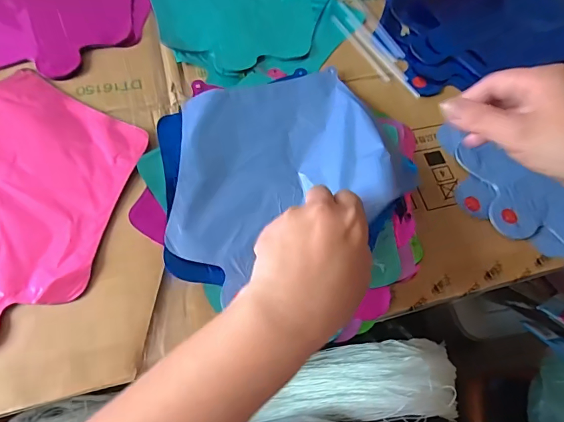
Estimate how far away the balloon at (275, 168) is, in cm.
35.3
